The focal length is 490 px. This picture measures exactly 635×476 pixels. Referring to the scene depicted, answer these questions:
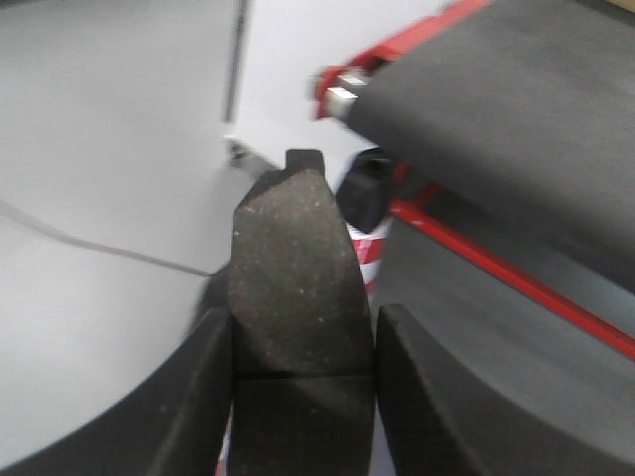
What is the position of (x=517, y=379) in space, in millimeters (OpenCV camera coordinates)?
(582, 453, 1365)

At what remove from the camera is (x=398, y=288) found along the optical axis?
1.527 m

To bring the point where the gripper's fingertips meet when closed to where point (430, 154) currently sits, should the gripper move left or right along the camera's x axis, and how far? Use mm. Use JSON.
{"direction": "right", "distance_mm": 185}

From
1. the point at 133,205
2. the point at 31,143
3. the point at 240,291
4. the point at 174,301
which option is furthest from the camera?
the point at 31,143

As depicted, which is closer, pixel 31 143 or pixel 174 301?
pixel 174 301

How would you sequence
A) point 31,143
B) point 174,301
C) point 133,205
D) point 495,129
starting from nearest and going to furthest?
point 495,129
point 174,301
point 133,205
point 31,143

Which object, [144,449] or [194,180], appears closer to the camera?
[144,449]

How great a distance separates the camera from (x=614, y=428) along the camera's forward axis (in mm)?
1307

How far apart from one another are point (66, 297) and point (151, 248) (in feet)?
0.860

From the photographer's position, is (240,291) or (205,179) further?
(205,179)

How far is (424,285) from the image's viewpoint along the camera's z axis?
5.096ft

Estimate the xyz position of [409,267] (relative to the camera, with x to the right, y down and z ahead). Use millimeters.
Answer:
(333, 167, 1596)

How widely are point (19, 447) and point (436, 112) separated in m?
1.041

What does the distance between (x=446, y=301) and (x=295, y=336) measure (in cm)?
149.1

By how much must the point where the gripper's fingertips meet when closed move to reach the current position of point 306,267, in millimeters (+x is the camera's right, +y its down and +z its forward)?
(-1, -17, 2)

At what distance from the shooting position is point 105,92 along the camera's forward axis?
1.946 meters

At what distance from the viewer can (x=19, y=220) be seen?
1.420m

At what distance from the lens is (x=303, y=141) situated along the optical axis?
1.548 metres

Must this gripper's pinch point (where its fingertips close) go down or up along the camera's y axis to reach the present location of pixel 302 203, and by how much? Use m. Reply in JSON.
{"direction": "up", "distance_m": 0.033}

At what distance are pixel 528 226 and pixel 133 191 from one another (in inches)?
49.51

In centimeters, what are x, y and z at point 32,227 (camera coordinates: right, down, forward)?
(-78.9, 3.3, 141.0)

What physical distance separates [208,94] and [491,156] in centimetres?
158.7

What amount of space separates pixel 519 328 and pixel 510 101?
92.1cm

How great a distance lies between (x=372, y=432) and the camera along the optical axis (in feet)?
0.391

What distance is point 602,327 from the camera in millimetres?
1371

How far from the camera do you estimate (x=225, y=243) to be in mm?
1503

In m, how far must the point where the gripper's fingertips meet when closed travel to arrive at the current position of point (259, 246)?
0.026
